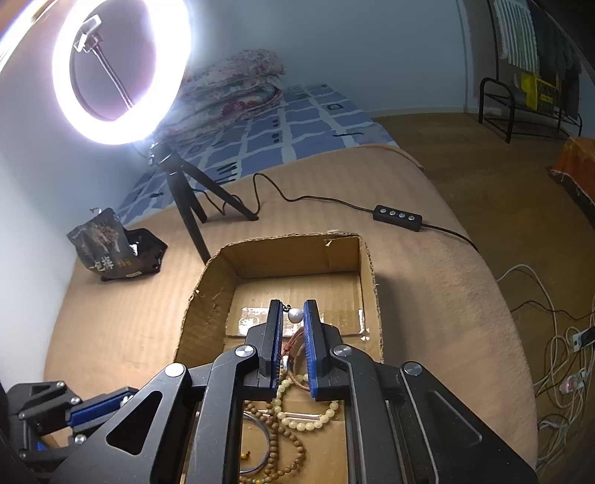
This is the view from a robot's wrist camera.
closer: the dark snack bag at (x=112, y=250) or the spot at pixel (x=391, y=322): The spot at pixel (x=391, y=322).
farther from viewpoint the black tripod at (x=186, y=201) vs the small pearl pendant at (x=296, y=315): The black tripod.
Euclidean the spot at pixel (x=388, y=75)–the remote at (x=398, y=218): 58 inches.
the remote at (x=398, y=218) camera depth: 11 inches.
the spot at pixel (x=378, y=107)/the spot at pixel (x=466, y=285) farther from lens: The spot at pixel (x=378, y=107).
